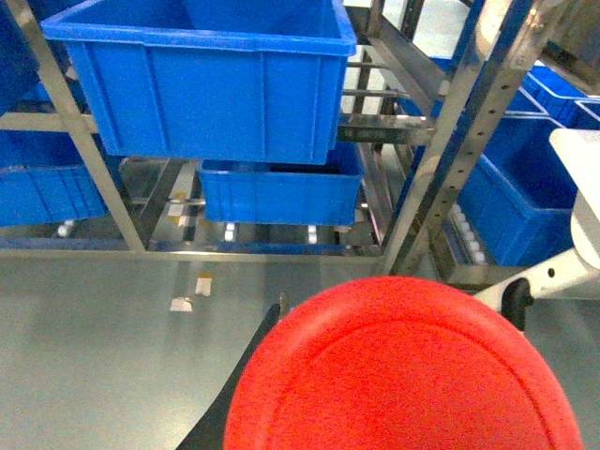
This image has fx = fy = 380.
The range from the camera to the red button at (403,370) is 87mm.
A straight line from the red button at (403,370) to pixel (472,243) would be 971mm long.
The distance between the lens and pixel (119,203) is 828mm.
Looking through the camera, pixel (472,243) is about 972mm away.
